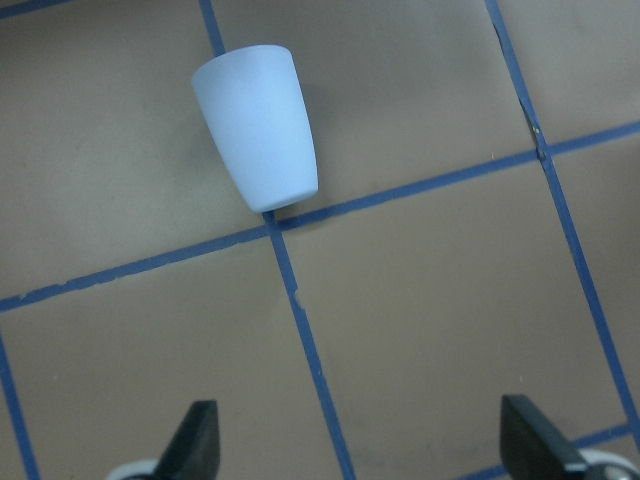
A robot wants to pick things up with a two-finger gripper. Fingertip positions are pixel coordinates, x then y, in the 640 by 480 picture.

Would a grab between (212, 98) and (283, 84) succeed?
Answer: No

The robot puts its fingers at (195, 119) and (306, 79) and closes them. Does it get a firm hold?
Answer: Yes

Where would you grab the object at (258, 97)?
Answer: [[204, 153], [320, 121]]

